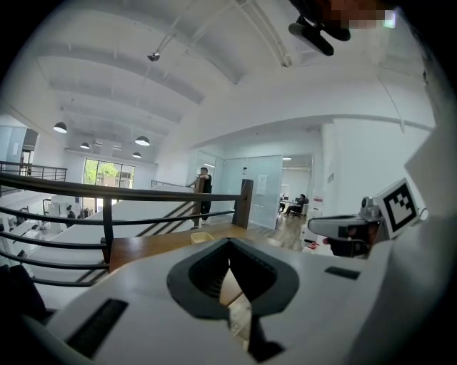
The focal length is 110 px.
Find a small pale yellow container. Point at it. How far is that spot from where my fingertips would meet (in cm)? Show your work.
Where the fingertips would meet: at (234, 232), depth ≈ 11.0 cm
Small pale yellow container: at (201, 237), depth ≈ 65.2 cm
Ahead = object depth - fingertip depth = 65.2 - 11.0 = 54.2 cm
Right of the fingertips ≈ -17.0 cm
Down from the fingertips ≈ 30.2 cm
Distance = sqrt(ahead^2 + right^2 + down^2) = sqrt(54.2^2 + (-17.0)^2 + 30.2^2) = 64.3 cm
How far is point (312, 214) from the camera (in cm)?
191.7
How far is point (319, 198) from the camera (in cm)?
189.6
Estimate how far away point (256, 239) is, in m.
0.802
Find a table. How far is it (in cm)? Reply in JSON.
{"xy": [143, 249], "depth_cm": 41.8}
